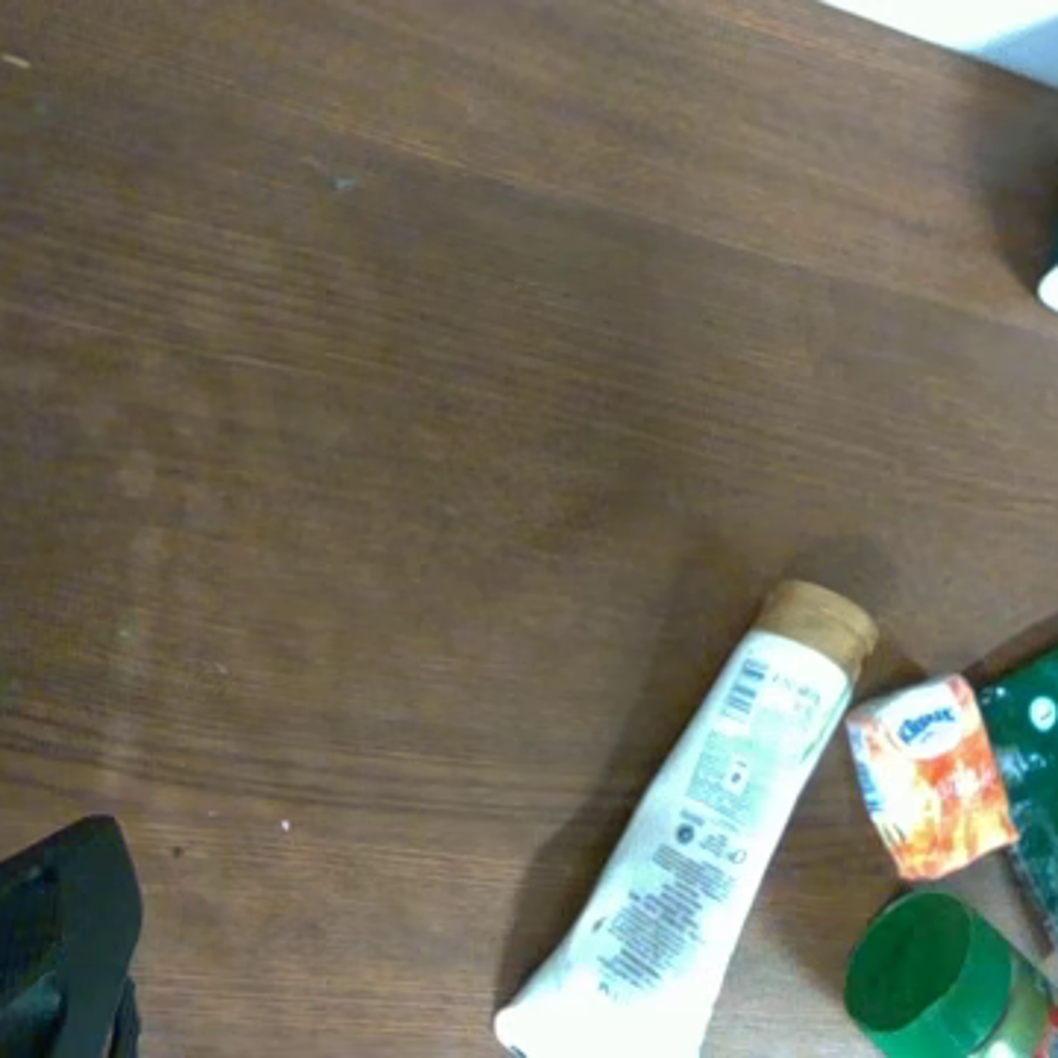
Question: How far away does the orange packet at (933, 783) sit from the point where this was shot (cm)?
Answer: 40.0cm.

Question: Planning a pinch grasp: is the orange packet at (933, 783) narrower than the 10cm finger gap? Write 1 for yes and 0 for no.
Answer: 1

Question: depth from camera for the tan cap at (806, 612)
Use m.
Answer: 0.381m.

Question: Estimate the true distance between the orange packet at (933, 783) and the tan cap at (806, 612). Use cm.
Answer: 9.5cm.

